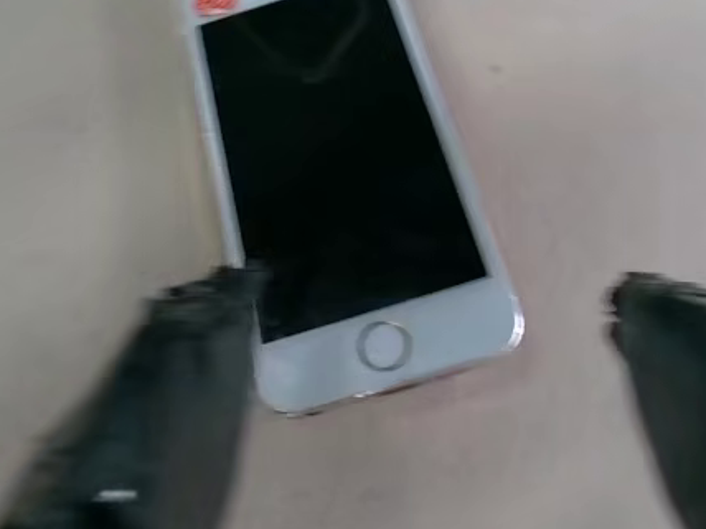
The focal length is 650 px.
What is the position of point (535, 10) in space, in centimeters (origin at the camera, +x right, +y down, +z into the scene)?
(5.1, -7.1, 17.8)

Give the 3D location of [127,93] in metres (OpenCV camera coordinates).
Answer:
(-0.060, -0.046, 0.174)

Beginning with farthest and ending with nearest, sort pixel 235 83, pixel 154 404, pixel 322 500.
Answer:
pixel 235 83
pixel 322 500
pixel 154 404

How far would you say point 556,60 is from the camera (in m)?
0.173

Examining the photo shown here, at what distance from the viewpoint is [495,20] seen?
0.582 ft

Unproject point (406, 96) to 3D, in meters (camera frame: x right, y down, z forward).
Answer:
(0.013, -0.042, 0.160)

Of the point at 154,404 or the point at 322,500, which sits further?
the point at 322,500

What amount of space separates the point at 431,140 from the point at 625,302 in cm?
7.2

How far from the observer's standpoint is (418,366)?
14.0 cm

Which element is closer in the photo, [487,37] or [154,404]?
[154,404]

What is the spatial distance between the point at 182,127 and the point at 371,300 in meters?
0.071

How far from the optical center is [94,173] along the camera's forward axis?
16.8 cm

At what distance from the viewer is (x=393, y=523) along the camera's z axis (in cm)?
13.9

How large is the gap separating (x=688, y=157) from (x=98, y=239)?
5.94 inches

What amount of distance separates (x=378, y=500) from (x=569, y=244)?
0.075m

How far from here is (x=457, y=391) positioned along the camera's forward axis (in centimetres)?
14.7

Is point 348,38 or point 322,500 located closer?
point 322,500

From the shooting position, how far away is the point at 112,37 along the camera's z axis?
7.06 inches

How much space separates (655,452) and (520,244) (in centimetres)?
7.5

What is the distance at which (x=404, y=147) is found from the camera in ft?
0.511

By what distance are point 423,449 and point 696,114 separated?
11.3 centimetres

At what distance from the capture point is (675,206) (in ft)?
0.523

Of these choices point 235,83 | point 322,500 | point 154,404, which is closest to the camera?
point 154,404
